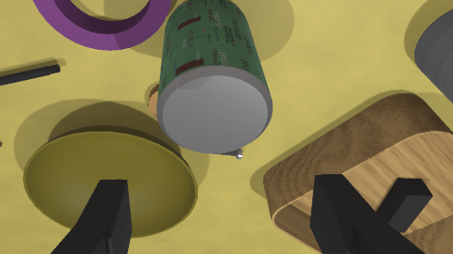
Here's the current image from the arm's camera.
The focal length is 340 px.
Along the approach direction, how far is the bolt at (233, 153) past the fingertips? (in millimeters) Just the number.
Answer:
228
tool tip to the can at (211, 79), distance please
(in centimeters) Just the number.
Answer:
8.0
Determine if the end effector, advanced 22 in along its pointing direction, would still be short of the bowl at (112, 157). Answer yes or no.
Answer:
no
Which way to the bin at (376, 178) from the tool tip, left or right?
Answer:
right
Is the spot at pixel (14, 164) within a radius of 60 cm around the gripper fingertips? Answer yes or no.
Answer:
yes
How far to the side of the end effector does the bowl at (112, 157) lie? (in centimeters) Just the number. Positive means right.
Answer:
-10.0
